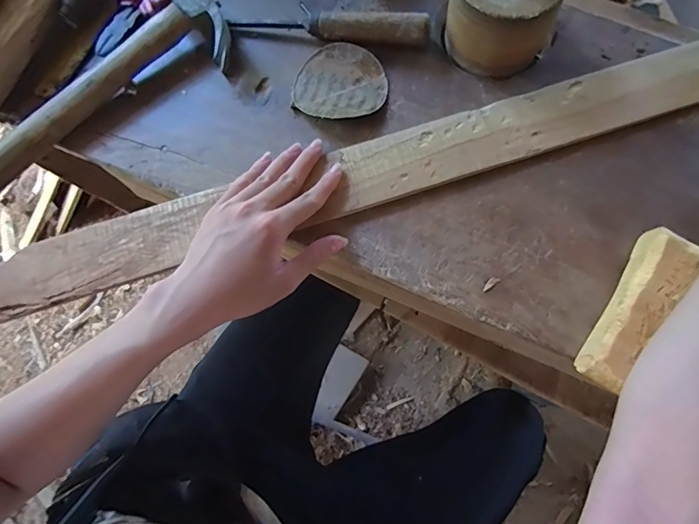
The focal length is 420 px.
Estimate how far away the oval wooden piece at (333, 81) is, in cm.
41.8
